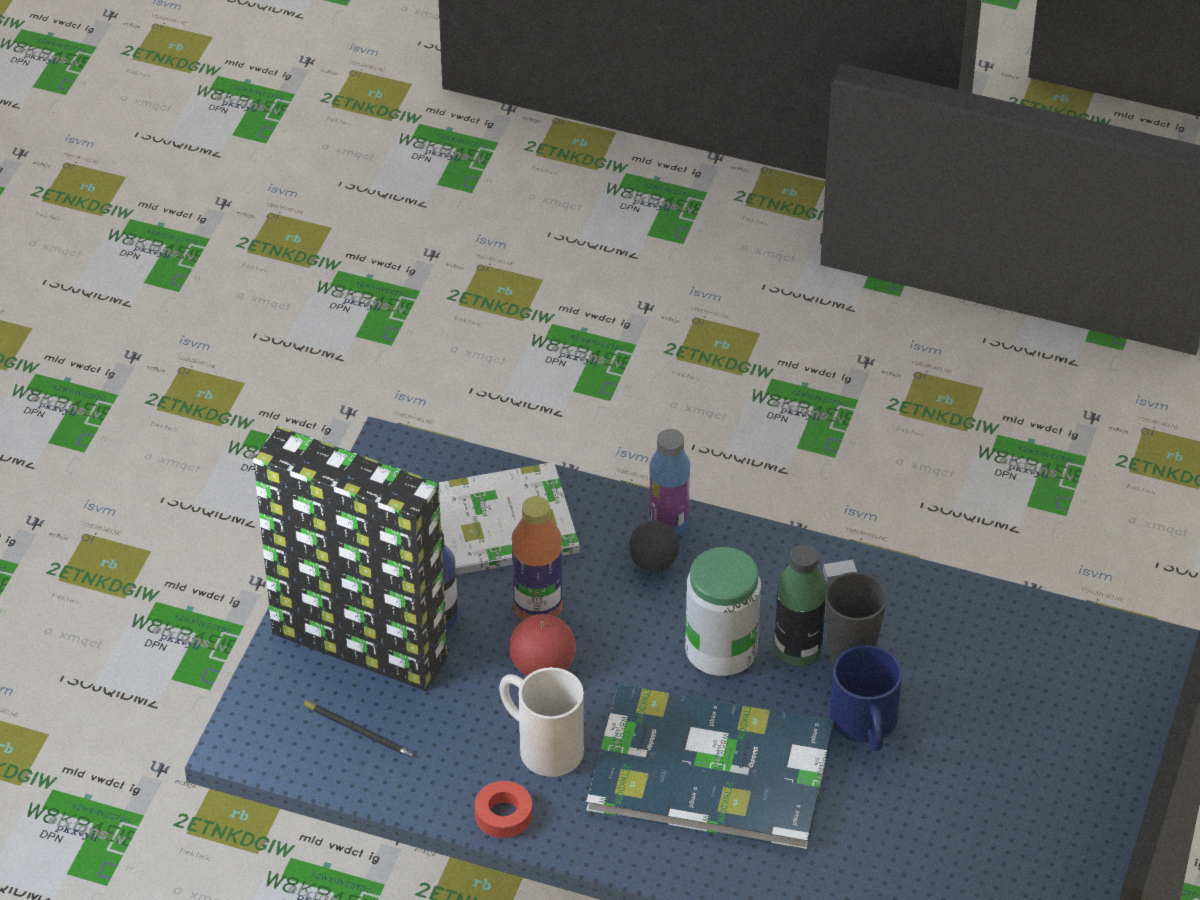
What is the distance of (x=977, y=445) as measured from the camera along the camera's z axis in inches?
200.70

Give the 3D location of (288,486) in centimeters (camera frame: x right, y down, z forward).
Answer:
(-32.6, 3.8, 383.4)

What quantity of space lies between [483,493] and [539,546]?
21.9 cm

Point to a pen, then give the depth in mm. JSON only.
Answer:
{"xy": [357, 728], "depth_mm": 3948}

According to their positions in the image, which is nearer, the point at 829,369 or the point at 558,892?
the point at 558,892

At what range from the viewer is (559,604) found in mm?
4052

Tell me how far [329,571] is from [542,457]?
3.929 feet

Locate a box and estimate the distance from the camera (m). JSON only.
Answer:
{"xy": [352, 557], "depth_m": 3.874}

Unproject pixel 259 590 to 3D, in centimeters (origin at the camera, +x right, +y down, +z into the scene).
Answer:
(-45.7, 18.9, 492.4)

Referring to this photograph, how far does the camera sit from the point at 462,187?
5.442 m

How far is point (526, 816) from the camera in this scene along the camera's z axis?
3.855 meters

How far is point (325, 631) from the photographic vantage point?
3994mm

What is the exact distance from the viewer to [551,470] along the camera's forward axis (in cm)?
418.7

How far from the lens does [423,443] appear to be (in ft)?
13.888

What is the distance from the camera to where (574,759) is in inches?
153.87

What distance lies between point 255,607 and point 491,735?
1.018 metres

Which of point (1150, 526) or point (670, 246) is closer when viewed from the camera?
point (1150, 526)

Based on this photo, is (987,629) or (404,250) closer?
(987,629)

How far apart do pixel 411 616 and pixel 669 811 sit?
0.343 metres
